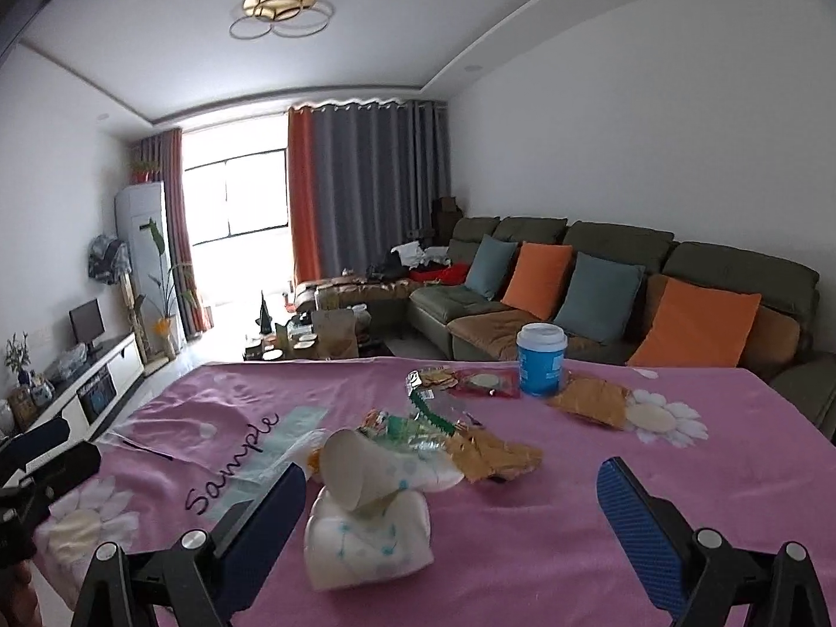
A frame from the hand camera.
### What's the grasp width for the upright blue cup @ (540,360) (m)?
0.054 m

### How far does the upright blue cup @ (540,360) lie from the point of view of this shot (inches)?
15.8 in

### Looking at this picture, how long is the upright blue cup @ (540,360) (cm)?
8.9 cm

